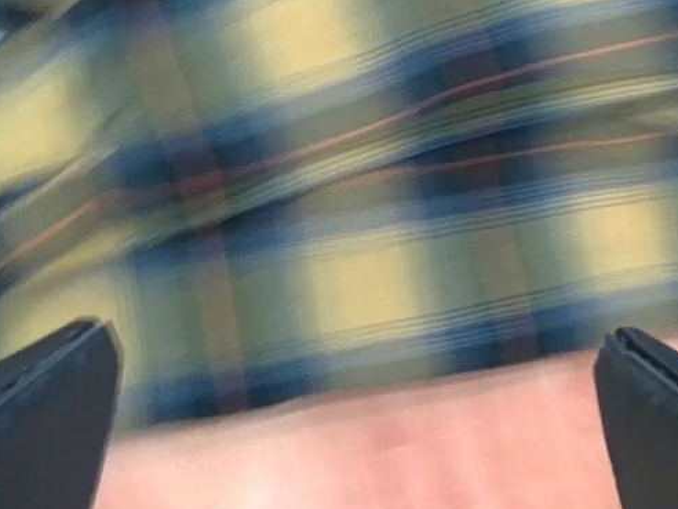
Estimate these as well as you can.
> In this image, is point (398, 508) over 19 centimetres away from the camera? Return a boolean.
true
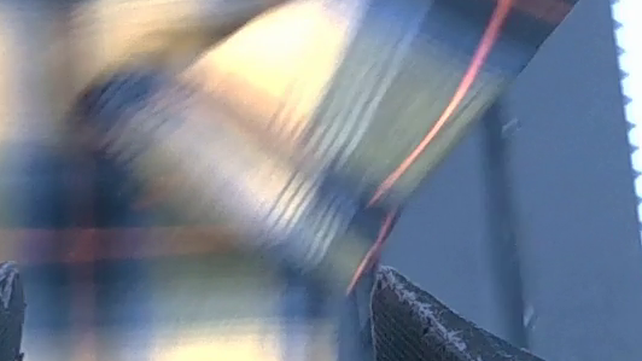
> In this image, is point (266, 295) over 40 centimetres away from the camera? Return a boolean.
false
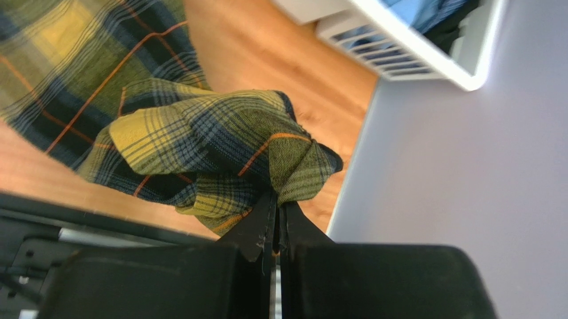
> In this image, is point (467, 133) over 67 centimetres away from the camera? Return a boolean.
false
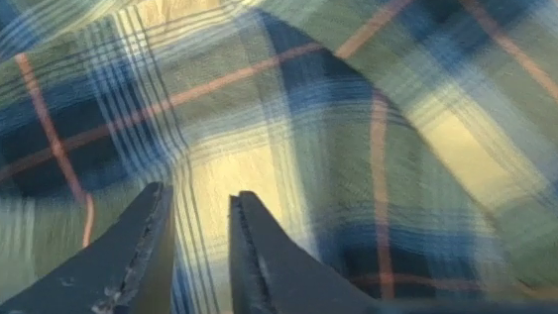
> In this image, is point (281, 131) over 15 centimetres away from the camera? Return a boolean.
true
